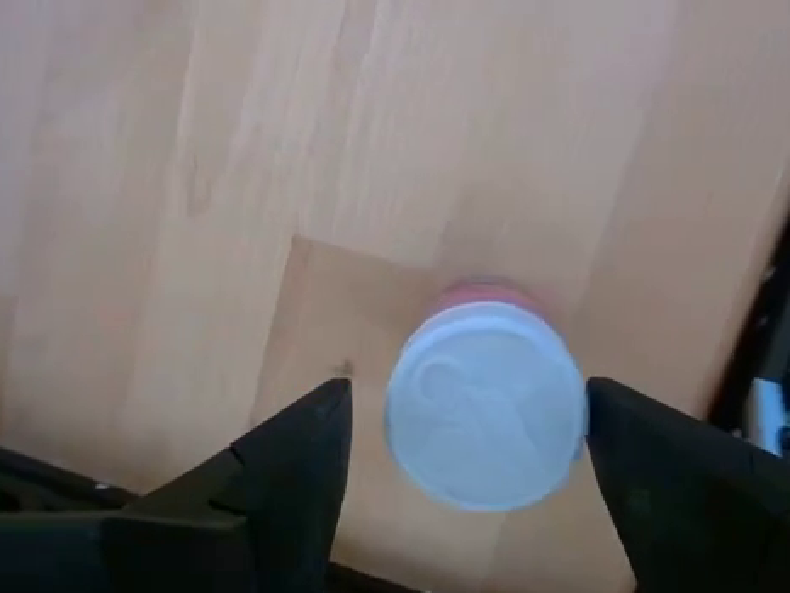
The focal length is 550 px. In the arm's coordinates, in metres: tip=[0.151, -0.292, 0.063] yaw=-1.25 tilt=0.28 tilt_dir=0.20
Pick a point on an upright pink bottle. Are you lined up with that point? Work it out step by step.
Upright pink bottle: at (486, 405)
Going straight down, the gripper lands at: (461, 406)
Error right in the picture ≈ 0.003 m
Error up in the picture ≈ 0.003 m
Picture right, in the arm's axes = (cos(yaw), sin(yaw)) = (cos(-1.25), sin(-1.25)) = (0.315, -0.949)
Picture up, in the arm's axes = (-sin(yaw), cos(yaw)) = (0.949, 0.315)
Move = error right × picture right + error up × picture up = 0.003 × (0.315, -0.949) + 0.003 × (0.949, 0.315) = (0.004, -0.002) m
Target = tip + move = (0.151, -0.292) + (0.004, -0.002) = (0.155, -0.294) m
Distance to move = √(0.004² + (-0.002)²) = 0.004 m
Lined up (within 0.02 m)? 0.004 < 0.02, so yes
